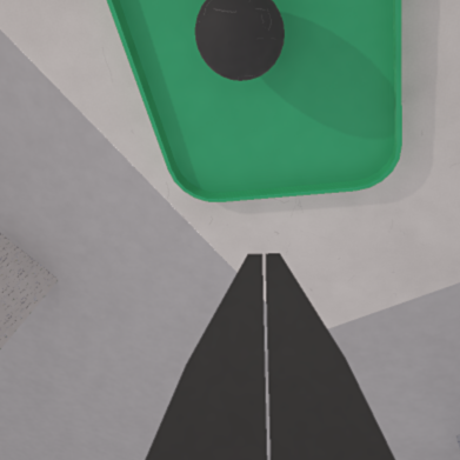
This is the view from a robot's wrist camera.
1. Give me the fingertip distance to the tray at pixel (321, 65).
123 mm
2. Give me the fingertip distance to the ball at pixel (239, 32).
96 mm
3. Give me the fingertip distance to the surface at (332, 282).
180 mm
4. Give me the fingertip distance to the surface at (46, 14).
187 mm
